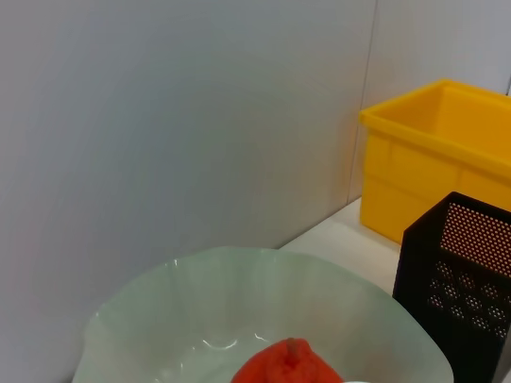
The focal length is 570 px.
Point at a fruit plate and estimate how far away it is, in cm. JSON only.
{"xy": [188, 321], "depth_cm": 40.6}
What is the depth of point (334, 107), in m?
0.510
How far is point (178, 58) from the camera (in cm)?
36.2
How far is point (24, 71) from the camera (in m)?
0.294
